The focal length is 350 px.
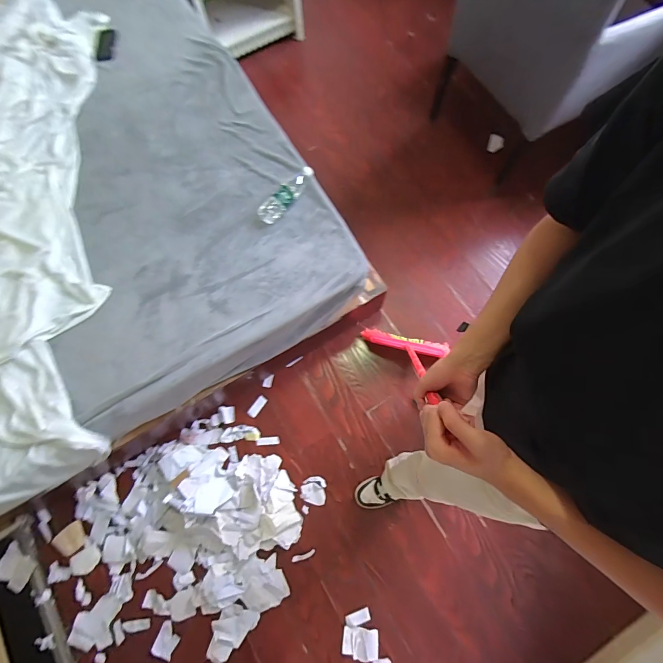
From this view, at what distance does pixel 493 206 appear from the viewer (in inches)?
63.39

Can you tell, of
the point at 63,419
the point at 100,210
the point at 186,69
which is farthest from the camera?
the point at 186,69

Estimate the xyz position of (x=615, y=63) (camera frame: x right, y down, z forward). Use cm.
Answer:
(88.1, -83.2, 109.9)

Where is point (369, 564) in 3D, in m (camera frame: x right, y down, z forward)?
(0.135, 0.823, 1.251)

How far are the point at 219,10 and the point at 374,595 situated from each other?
257.8cm

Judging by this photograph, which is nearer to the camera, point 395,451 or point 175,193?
point 175,193

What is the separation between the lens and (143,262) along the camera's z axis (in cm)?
114.0

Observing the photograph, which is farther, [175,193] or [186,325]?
[175,193]

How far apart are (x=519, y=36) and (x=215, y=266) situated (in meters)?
1.16

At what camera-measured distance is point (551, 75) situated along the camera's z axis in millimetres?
1143

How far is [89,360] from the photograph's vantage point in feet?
3.42

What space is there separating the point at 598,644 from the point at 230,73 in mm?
2343

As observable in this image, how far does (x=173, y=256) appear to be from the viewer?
114.7 cm

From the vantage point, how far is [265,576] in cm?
122.8

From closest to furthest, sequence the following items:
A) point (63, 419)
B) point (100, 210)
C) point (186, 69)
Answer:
point (63, 419), point (100, 210), point (186, 69)

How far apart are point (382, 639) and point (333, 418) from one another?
72.8cm

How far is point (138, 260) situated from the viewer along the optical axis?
1144mm

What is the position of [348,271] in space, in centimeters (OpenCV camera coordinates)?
(5.3, -18.6, 108.7)

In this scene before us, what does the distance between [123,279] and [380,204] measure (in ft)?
3.59

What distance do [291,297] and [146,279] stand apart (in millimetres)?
467

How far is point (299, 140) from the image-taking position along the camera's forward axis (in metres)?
1.71

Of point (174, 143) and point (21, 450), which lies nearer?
point (21, 450)

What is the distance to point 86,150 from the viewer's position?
4.199 ft
